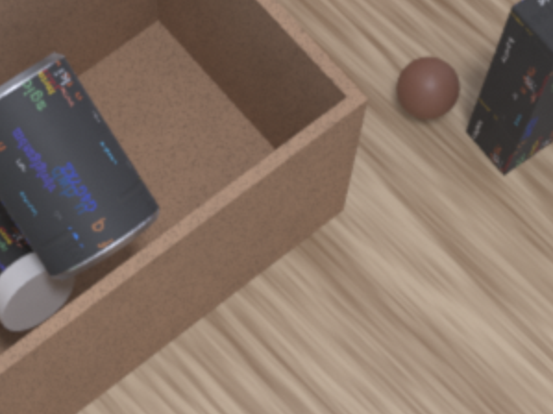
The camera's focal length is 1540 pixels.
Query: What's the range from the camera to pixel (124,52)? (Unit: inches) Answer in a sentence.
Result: In camera coordinates, pixel (124,52) has a depth of 42.6 inches.
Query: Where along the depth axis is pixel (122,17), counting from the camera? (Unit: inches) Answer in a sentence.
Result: The camera's distance to pixel (122,17) comes out to 41.3 inches.
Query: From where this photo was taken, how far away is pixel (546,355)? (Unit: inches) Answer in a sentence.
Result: From the lens, pixel (546,355) is about 39.9 inches away.
